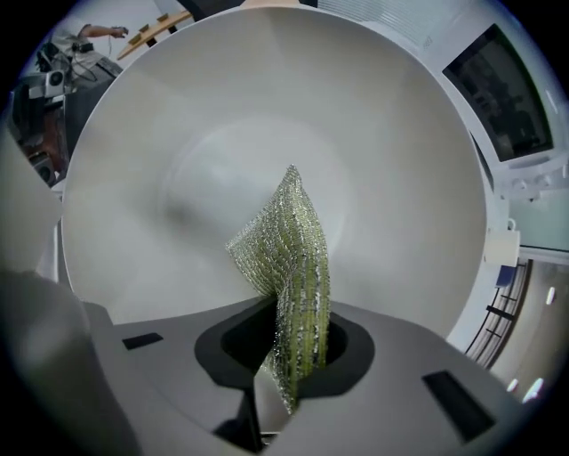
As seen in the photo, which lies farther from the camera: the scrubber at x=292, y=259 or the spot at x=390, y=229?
My answer is the spot at x=390, y=229.
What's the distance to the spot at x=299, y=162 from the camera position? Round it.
The camera is 13 cm from the spot at x=299, y=162.
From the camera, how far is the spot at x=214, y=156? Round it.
Roughly 13 cm from the viewpoint.
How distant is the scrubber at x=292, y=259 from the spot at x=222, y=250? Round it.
Somewhere around 8 cm.
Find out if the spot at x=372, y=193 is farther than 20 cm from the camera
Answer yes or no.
No.
